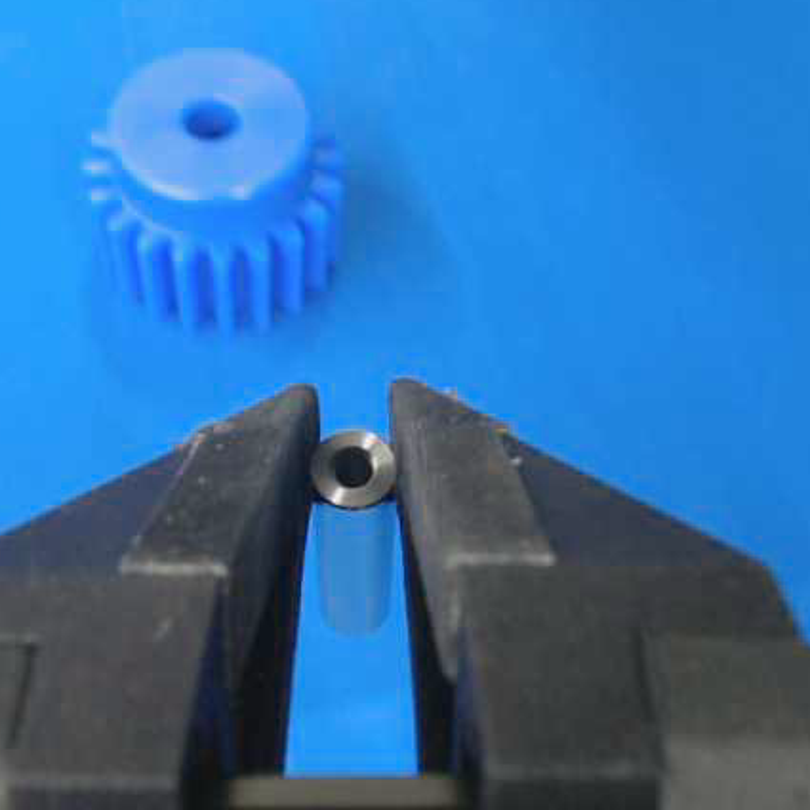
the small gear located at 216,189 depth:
28.3 cm
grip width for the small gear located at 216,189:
6.1 cm
